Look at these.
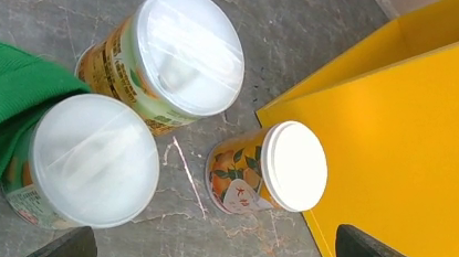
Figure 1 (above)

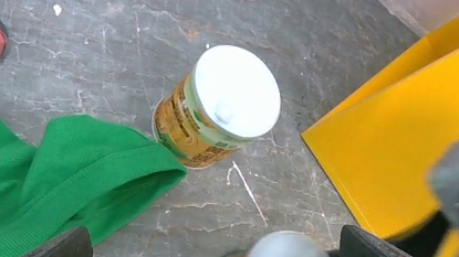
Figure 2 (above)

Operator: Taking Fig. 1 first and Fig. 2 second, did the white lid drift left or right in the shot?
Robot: right
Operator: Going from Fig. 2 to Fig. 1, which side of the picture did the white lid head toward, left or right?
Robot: left
